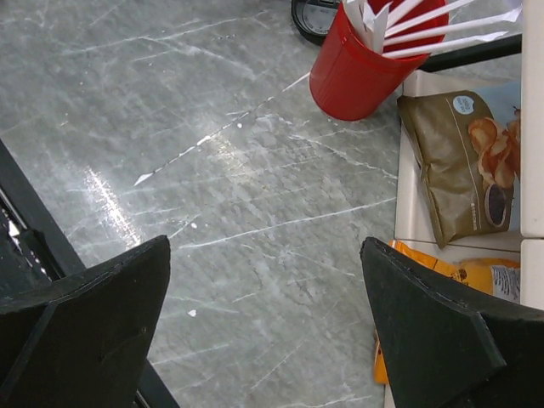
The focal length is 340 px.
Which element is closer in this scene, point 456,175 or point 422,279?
point 422,279

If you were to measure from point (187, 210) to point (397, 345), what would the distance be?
0.353 m

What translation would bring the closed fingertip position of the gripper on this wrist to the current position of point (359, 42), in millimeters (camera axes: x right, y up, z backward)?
(80, 165, -158)

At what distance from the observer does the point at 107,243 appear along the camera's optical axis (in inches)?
16.02

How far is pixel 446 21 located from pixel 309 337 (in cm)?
37.8

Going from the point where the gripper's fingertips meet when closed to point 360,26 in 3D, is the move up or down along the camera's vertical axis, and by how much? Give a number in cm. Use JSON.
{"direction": "up", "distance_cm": 17.4}

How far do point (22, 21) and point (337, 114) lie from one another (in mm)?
425

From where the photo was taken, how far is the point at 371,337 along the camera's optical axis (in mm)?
426

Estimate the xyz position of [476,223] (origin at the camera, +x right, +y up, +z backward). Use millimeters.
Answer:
(237, -26, -397)

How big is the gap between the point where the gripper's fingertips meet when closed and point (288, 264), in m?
0.285

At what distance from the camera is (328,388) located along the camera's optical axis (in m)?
0.413

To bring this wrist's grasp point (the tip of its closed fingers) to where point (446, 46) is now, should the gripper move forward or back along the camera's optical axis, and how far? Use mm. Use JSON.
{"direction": "forward", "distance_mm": 144}

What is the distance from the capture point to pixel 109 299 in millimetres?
94

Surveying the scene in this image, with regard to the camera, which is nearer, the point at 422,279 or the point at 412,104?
the point at 422,279

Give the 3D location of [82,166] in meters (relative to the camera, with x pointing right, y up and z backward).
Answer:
(-0.245, 0.045, -0.415)

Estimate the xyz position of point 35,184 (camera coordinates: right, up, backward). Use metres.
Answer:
(-0.298, 0.021, -0.406)

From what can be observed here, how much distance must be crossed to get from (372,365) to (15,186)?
49.7 centimetres

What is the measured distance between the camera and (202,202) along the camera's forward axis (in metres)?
0.425

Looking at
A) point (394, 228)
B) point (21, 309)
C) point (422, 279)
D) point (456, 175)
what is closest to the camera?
point (21, 309)

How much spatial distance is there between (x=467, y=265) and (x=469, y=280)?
17mm

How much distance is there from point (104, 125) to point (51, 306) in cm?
40.8

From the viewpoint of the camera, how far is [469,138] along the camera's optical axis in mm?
398

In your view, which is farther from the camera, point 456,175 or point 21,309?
point 456,175

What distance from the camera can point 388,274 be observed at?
11.3 centimetres

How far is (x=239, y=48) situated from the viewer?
45.4 centimetres

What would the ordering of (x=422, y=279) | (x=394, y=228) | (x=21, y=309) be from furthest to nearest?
(x=394, y=228) > (x=422, y=279) > (x=21, y=309)

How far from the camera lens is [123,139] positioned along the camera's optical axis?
16.68 inches
